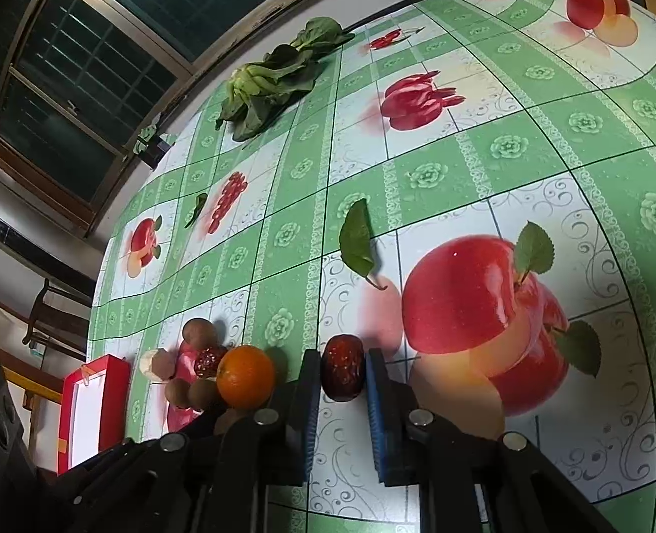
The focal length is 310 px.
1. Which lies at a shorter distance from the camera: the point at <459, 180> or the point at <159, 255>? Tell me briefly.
The point at <459, 180> sits closer.
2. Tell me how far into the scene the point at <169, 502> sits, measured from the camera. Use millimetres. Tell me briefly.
Its depth is about 44 mm.
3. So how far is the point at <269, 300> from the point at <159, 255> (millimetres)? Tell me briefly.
Best guess: 270 mm.
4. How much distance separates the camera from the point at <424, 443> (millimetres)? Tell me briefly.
68 mm.
